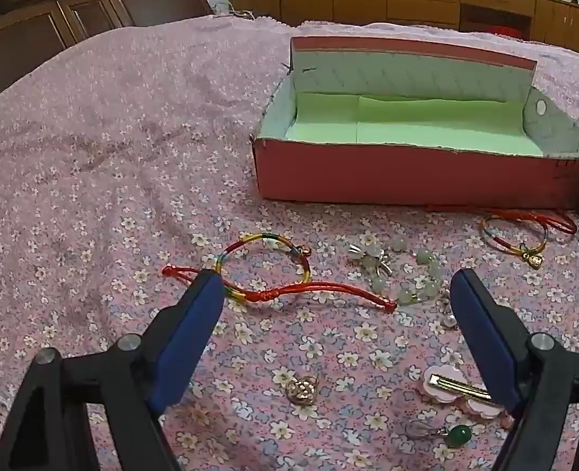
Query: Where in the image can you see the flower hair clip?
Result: (x=456, y=389)
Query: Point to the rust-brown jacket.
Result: can't see any rust-brown jacket
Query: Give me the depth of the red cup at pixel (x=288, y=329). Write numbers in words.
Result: red cup not found
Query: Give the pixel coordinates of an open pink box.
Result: (x=419, y=179)
